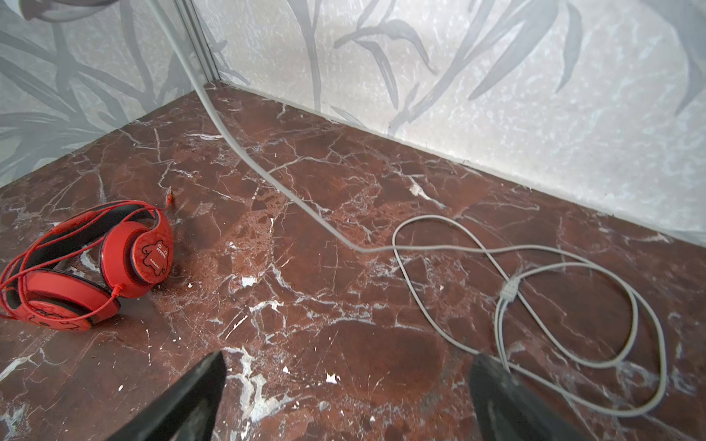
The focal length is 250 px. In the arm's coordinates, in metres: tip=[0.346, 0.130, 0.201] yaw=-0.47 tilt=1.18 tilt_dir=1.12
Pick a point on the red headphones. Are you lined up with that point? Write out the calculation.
Red headphones: pixel (52, 299)
Where the gripper would land if it went straight down: (350, 416)
Error right in the picture ≈ -0.298 m
Error up in the picture ≈ 0.088 m
Picture right, in the arm's axes = (cos(yaw), sin(yaw)) = (cos(-0.47), sin(-0.47)) = (0.892, -0.453)
Picture up, in the arm's axes = (-sin(yaw), cos(yaw)) = (0.453, 0.892)
Move = error right × picture right + error up × picture up = -0.298 × (0.892, -0.453) + 0.088 × (0.453, 0.892) = (-0.226, 0.213) m
Goal = tip + move = (0.346, 0.130) + (-0.226, 0.213) = (0.120, 0.343) m
Distance to move = √((-0.226)² + 0.213²) = 0.311 m
Lined up (within 0.02 m)? 0.311 ≥ 0.02, so no
